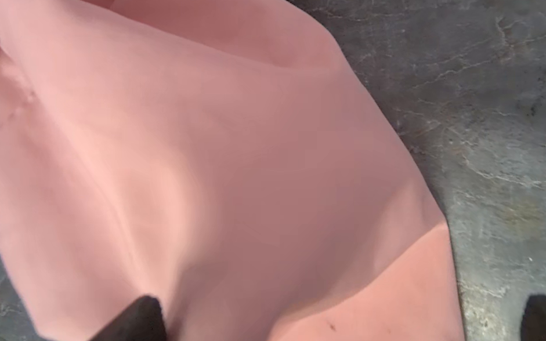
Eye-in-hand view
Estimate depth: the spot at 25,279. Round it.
approx. 15 centimetres

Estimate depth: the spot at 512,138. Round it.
approx. 18 centimetres

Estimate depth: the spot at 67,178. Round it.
approx. 15 centimetres

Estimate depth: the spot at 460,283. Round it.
approx. 21 centimetres

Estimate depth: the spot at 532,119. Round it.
approx. 18 centimetres

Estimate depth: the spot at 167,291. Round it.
approx. 12 centimetres

